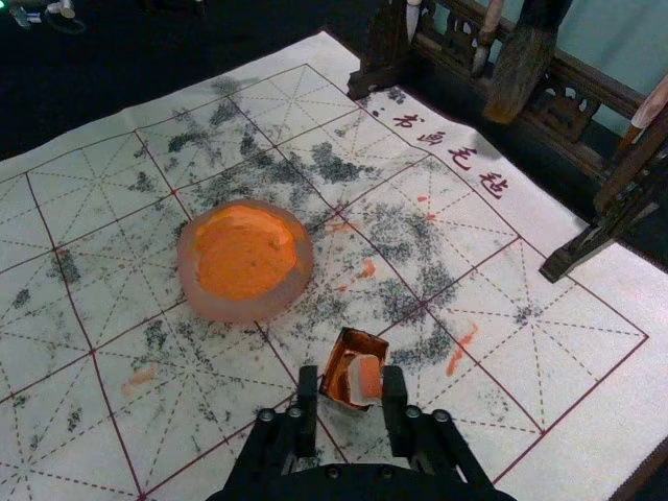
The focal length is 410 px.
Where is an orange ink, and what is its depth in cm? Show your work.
Position in the image: (244, 244)
Edge pixels: (199, 256), (295, 247)
Span in the image = √((295 − 199)² + (256 − 247)²) = 96 px
Physical span ≈ 6.8 cm
Depth = focal length × physical span / span in the image = 410 × 6.8 / 96 = 29.0 cm
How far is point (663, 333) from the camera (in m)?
0.256
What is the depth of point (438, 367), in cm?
25.2
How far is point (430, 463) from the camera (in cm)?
11.9
